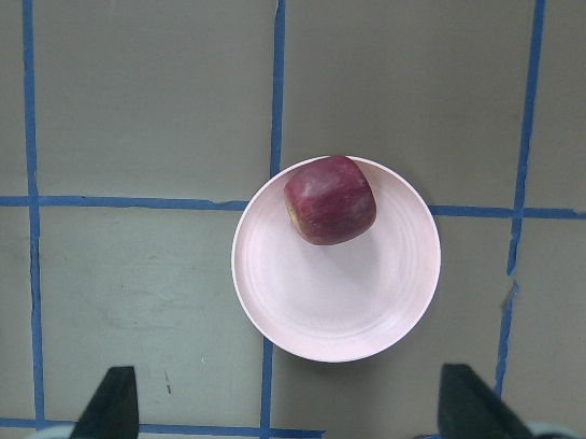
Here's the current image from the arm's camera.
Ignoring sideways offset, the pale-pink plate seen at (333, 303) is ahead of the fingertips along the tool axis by 34 centimeters.
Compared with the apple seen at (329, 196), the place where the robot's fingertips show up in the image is lower.
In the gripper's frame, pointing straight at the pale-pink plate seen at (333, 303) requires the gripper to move down.
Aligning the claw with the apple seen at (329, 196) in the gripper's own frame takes 5 centimeters right and 3 centimeters up.
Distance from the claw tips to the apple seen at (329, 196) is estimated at 28 centimeters.
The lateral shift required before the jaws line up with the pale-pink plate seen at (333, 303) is 6 centimeters right.
